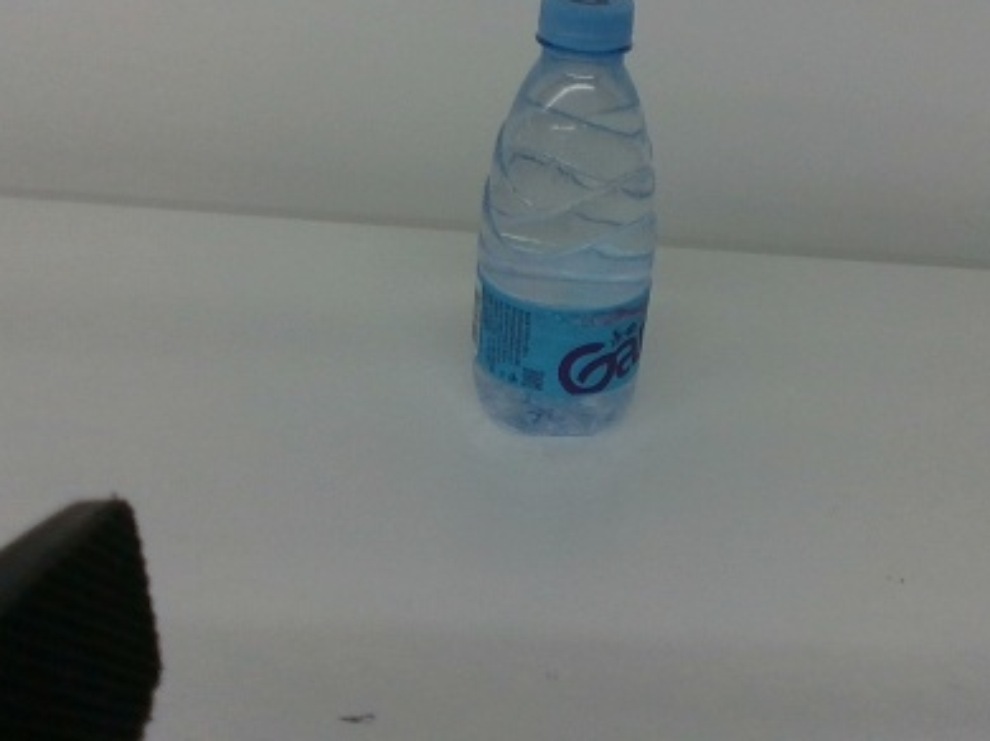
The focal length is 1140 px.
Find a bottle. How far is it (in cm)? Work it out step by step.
Position in the image: (567, 209)
Opposite edges: (482, 208), (652, 215)
Apparent span = sqrt((652 - 482)^2 + (215 - 208)^2) = 170 px
Actual span: about 6.0 cm
Depth = focal length * actual span / apparent span = 1140 * 6.0 / 170 = 40.2 cm
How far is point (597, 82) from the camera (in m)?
0.378
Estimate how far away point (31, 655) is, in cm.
10.1
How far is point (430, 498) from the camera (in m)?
0.412
